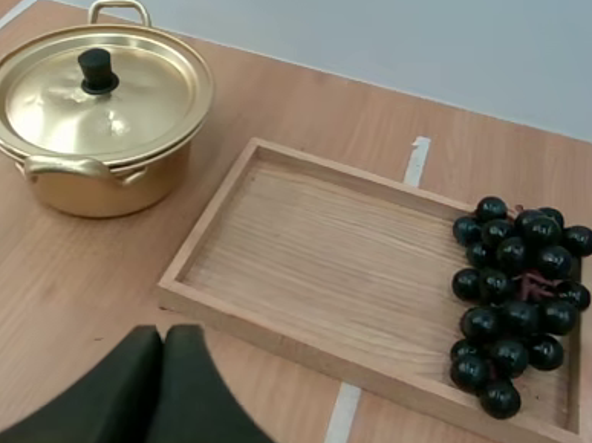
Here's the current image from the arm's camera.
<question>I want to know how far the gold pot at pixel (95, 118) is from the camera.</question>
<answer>about 0.393 metres</answer>
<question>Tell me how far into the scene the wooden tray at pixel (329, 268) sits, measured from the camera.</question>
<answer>about 0.416 metres</answer>
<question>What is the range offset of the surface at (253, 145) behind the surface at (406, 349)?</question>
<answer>about 0.086 metres</answer>
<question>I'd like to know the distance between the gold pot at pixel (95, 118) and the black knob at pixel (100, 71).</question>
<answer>about 0.034 metres</answer>
